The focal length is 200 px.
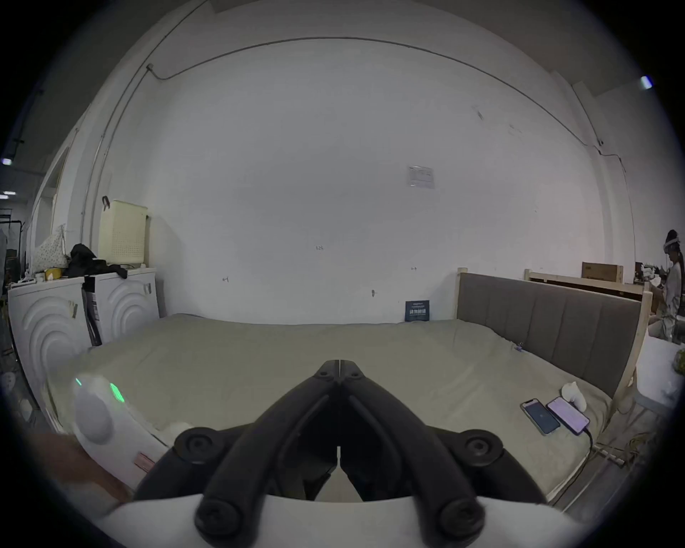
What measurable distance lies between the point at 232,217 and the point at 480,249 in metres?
1.759

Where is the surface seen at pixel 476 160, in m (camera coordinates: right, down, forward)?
(1.066, -0.907, 1.221)

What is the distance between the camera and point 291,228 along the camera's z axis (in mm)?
1208

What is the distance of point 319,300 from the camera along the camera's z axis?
4.057 ft

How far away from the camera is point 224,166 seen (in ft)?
3.801

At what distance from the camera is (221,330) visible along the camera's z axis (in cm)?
95.6

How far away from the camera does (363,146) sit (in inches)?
46.85

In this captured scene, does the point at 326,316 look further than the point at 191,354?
Yes

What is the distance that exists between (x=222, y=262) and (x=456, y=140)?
6.415ft

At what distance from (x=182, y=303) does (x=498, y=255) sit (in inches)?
96.14

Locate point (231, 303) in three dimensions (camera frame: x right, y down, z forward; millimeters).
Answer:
(-740, 191, 1218)

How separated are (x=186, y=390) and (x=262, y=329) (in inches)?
24.17

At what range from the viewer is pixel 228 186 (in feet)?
3.844

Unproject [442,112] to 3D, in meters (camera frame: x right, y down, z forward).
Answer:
(0.822, -1.332, 1.183)

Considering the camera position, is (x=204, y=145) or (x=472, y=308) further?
(x=204, y=145)

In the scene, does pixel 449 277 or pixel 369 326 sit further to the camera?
pixel 449 277

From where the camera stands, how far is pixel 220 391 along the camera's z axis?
1.514 ft

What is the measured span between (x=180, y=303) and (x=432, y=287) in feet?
5.997

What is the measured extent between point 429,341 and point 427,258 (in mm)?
600

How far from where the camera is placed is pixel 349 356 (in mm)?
755

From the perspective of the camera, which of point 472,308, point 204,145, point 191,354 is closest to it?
point 191,354

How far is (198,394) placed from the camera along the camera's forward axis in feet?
1.389

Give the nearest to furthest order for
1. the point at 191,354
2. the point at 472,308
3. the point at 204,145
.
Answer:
the point at 191,354
the point at 472,308
the point at 204,145
